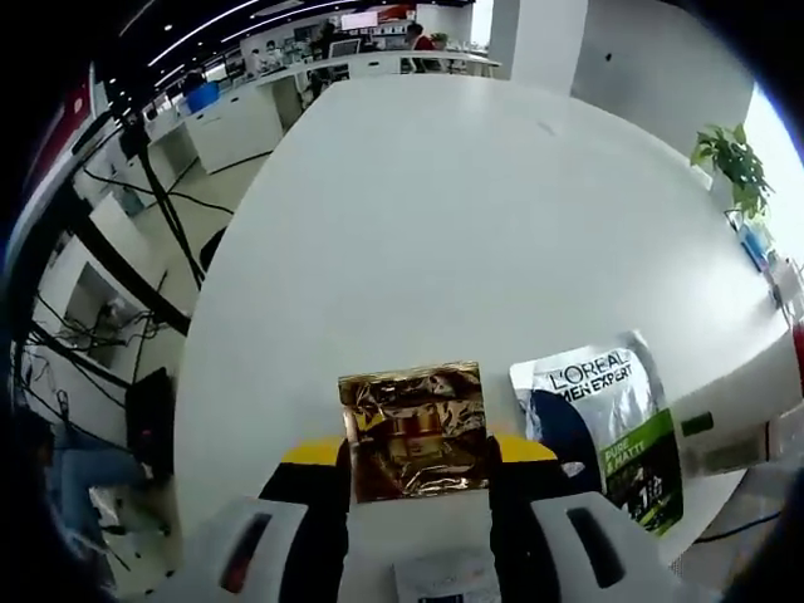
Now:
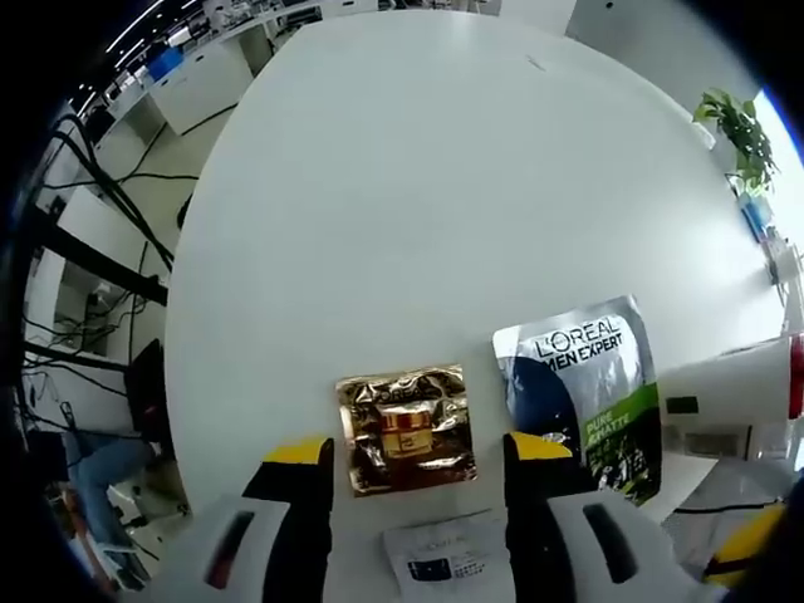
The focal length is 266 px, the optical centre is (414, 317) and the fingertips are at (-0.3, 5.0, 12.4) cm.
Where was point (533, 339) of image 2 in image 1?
[547, 373]
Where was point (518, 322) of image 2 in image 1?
[532, 357]
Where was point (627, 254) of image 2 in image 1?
[631, 294]
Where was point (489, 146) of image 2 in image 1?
[503, 201]
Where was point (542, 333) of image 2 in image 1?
[555, 367]
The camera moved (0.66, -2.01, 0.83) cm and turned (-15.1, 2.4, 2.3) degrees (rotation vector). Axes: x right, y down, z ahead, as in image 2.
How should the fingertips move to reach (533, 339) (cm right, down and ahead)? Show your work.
Match in image 1: (547, 373)
Lens distortion: too large to triangulate
Estimated depth ~ 13.2 cm
Right of the camera ~ 6.3 cm
Down from the camera ~ 1.2 cm
From the fingertips = (right, down, depth) - fingertips = (6.3, 1.2, 13.2) - (-0.3, 5.0, 12.4) = (6.6, -3.8, 0.8) cm
Is that point where the fingertips would close? no
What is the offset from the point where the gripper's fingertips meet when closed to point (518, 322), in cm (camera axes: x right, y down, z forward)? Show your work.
Match in image 1: (532, 357)
Lens distortion: small
With the camera's turn undone = (532, 357) rotated by (15.1, -2.4, -2.3) degrees = (519, 282)
Disparity in y = 282 - 322 = -40 px
Pixels from centre = 282 - 317 = -35 px
Depth = (focal length * move down - pixels from centre * move ahead) / disparity = (266 * (-2.01) - (-35) * 0.83) / (-40) = (-534.66 - (-29.05)) / (-40) = -505.61 / (-40) = 12.6 cm
Right of the camera ~ 5.2 cm
Down from the camera ~ 0.3 cm
From the fingertips = (right, down, depth) - fingertips = (5.2, 0.3, 12.6) - (-0.3, 5.0, 12.4) = (5.5, -4.7, 0.2) cm
Is that point where the fingertips would close? no
